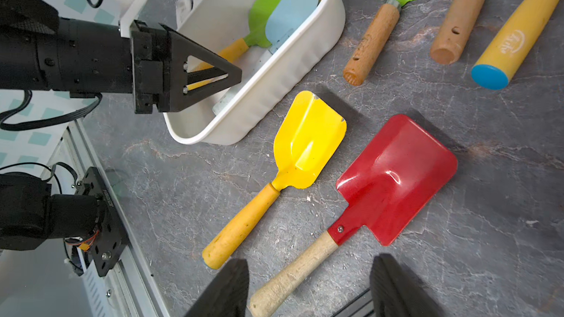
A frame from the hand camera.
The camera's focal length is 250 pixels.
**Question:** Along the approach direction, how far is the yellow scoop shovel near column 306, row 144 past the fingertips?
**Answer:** The yellow scoop shovel near column 306, row 144 is 169 millimetres ahead.

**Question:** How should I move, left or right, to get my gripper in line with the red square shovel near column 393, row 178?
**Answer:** The red square shovel near column 393, row 178? right.

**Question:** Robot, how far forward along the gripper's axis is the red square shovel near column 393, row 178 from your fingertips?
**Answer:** Approx. 117 millimetres.

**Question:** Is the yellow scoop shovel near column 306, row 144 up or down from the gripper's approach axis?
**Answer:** The gripper should go down.

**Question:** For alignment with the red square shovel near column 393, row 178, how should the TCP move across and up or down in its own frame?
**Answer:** Move the gripper 72 millimetres right and 40 millimetres down.

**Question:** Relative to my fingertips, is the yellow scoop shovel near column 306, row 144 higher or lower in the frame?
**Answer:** The yellow scoop shovel near column 306, row 144 is higher in the frame.

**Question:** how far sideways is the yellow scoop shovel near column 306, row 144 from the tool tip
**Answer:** 5 millimetres left, more or less.

